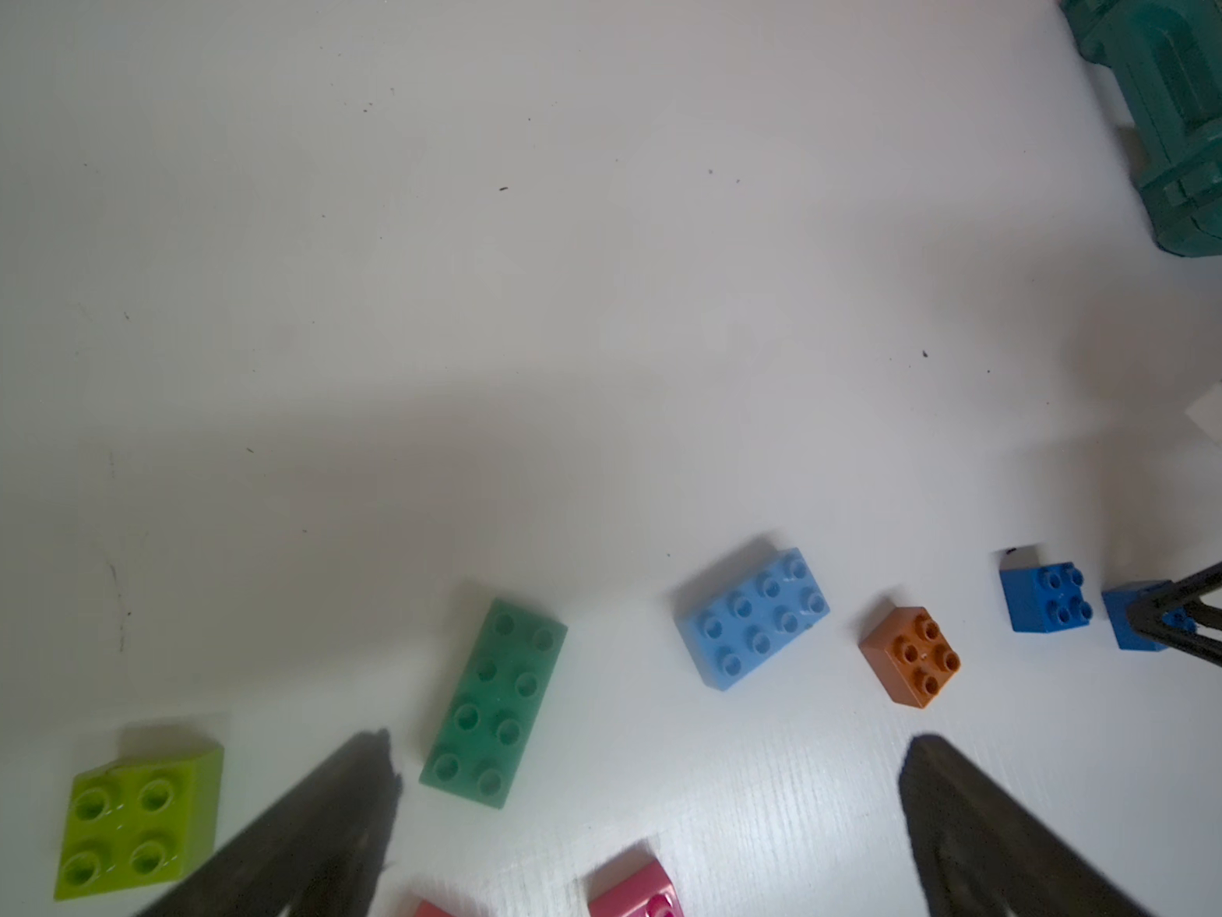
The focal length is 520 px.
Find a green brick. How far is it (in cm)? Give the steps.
Location: (494, 703)
Endpoints: (455, 687), (535, 718)
Size in pixels = √((535 − 455)² + (718 − 687)²) = 86 px
Actual size ≈ 3.1 cm
Depth = focal length × actual size / size in pixels = 520 × 3.1 / 86 = 18.7 cm
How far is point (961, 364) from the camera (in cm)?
31.1
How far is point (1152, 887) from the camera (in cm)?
26.5
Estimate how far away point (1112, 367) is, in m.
0.345
